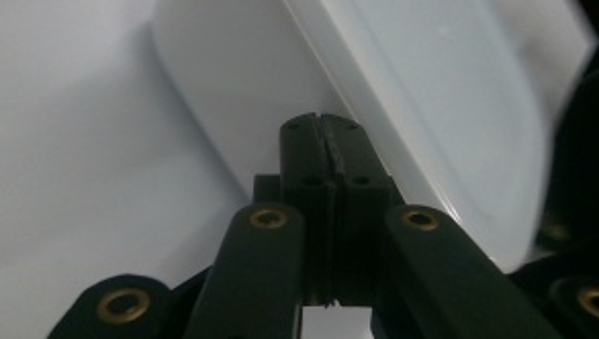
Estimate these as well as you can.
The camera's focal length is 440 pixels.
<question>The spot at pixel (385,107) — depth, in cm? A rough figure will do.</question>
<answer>About 11 cm from the camera.</answer>
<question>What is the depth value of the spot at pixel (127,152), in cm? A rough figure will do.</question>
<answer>Around 13 cm.</answer>
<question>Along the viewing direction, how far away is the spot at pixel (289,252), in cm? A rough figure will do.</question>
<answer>About 7 cm from the camera.</answer>
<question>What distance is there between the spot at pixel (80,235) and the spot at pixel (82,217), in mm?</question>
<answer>Roughly 5 mm in a straight line.</answer>
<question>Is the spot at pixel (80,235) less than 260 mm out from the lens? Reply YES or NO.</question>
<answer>YES</answer>
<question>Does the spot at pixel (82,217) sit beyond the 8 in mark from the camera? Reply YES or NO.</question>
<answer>NO</answer>
